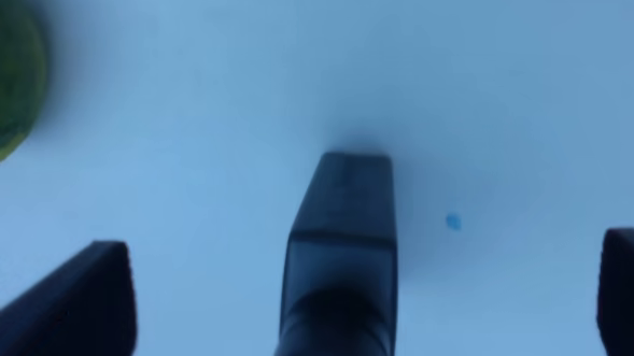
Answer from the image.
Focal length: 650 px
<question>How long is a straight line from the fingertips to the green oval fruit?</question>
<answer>20.4 cm</answer>
